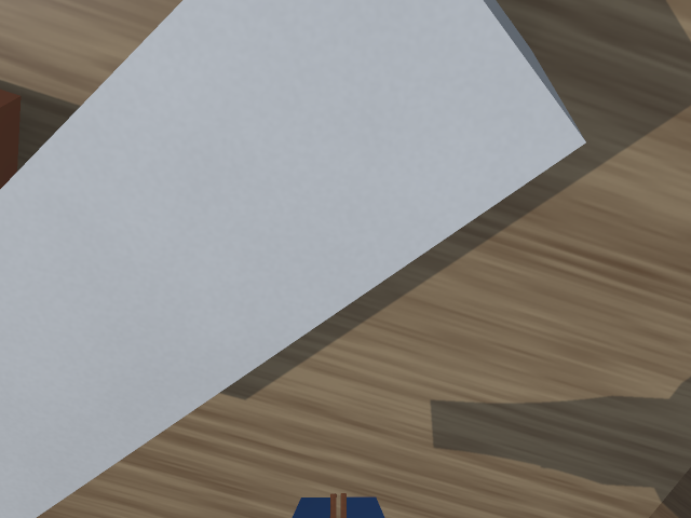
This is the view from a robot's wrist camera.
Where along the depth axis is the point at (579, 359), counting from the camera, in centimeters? Roughly 12.4 cm
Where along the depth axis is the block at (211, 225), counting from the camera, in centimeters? Roughly 7.3 cm
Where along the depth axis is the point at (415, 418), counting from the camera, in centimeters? Roughly 13.6 cm
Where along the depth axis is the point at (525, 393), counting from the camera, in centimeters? Roughly 12.9 cm
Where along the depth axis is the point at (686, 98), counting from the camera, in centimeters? Roughly 9.8 cm
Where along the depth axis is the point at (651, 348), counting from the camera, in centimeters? Roughly 12.1 cm
